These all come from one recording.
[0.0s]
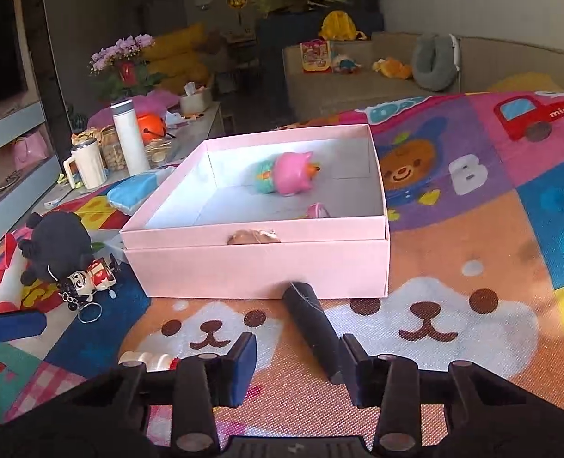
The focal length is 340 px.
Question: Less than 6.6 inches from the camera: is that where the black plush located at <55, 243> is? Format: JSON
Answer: {"answer": false}

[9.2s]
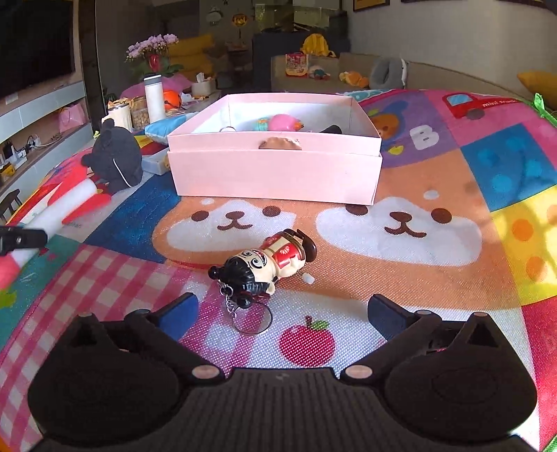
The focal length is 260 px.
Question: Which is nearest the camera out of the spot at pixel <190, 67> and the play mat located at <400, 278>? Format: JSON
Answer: {"answer": "play mat located at <400, 278>"}

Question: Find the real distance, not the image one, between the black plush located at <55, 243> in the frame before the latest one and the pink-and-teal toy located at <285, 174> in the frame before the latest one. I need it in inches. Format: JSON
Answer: {"answer_in": 9.8}

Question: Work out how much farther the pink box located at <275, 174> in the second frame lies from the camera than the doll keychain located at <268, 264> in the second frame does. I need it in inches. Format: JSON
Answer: {"answer_in": 3.1}

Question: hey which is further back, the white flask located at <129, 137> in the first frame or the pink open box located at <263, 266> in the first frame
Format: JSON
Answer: {"answer": "white flask"}

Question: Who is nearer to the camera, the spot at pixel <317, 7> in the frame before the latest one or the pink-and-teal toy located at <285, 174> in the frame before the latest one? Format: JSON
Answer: {"answer": "pink-and-teal toy located at <285, 174> in the frame before the latest one"}

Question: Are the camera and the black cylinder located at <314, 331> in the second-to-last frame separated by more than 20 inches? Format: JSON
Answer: {"answer": false}

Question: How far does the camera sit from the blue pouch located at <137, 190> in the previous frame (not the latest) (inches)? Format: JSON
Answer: {"answer_in": 15.2}

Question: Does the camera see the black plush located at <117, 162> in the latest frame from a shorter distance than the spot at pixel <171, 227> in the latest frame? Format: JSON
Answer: {"answer": false}

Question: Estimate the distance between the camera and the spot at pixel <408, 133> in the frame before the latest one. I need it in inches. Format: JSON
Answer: {"answer_in": 15.8}

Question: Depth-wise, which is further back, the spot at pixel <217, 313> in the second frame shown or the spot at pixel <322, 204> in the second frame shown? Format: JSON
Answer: {"answer": "spot at pixel <322, 204> in the second frame shown"}

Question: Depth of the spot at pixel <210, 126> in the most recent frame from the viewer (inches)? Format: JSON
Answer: {"answer_in": 12.2}

